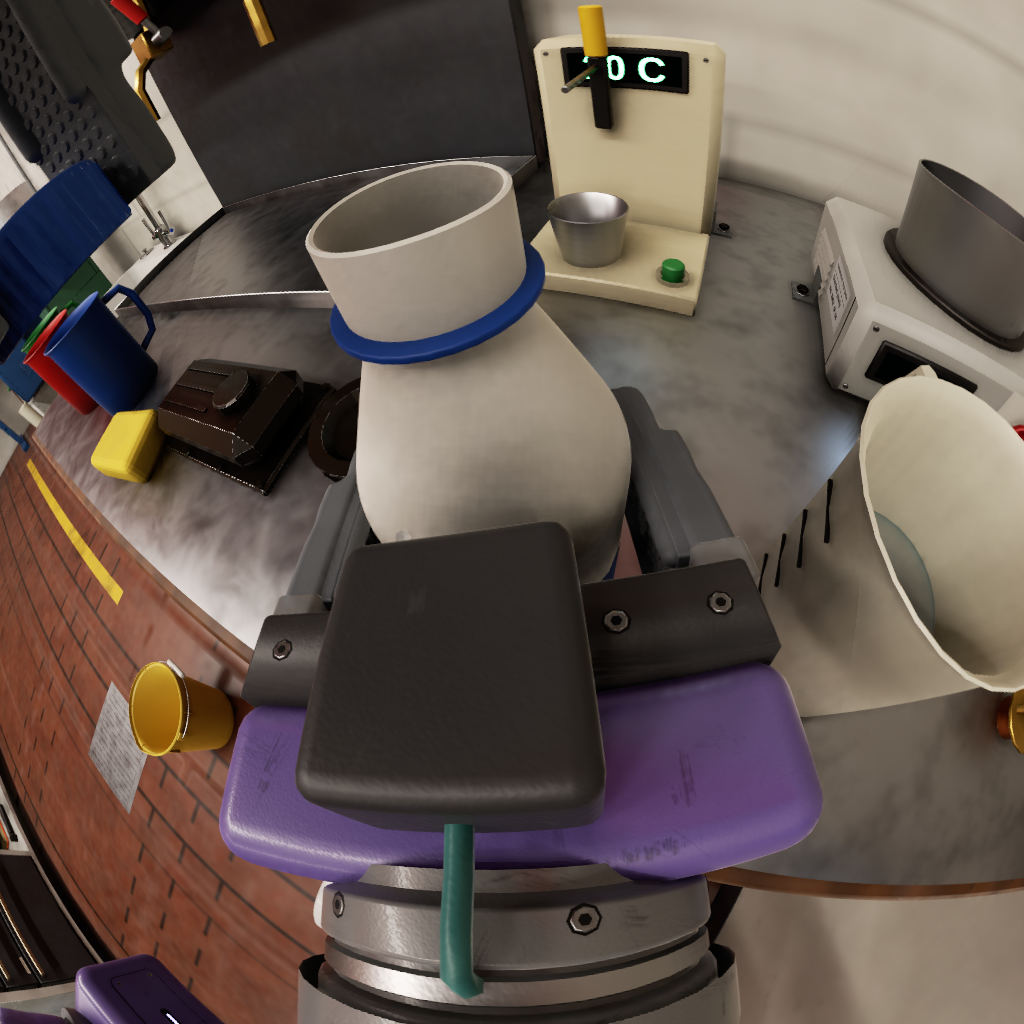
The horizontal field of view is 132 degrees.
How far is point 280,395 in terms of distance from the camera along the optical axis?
311 millimetres

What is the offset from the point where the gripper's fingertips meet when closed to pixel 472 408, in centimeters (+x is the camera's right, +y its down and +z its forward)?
(-0.3, 0.9, -8.5)

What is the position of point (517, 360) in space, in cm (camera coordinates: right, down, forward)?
(0.1, -2.5, 7.0)

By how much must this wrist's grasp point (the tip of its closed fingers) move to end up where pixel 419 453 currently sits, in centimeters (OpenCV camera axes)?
(-1.3, 1.6, -7.9)

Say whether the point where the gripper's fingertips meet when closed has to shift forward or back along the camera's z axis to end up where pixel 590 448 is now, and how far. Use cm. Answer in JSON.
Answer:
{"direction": "back", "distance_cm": 6.9}

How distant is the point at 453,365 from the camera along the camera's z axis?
0.065 metres

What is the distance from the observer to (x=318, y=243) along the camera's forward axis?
56 mm

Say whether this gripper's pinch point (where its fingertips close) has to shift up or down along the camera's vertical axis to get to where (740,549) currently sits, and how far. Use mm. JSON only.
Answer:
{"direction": "down", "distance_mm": 34}

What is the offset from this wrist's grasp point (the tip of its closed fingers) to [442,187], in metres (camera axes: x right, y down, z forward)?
(-0.009, -0.031, -0.093)

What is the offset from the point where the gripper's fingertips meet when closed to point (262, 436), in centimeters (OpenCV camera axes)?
(-18.8, -3.2, 14.6)

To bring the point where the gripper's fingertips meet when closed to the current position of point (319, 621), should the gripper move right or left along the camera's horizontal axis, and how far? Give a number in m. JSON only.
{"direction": "left", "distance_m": 0.034}

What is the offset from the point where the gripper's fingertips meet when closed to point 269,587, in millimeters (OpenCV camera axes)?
(-167, 79, 122)

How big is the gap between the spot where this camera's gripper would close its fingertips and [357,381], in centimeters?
16.1

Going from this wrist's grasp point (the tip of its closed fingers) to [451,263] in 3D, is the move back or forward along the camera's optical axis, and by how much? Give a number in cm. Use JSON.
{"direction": "back", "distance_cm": 10.6}

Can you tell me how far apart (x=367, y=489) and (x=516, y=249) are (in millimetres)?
60

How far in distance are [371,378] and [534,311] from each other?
3.1cm

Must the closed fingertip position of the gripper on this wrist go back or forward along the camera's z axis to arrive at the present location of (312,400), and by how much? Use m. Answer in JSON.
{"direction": "forward", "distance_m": 0.188}

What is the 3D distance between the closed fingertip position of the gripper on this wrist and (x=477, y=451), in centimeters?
8.2

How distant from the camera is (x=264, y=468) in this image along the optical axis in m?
0.319

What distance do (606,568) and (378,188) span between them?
0.373 ft
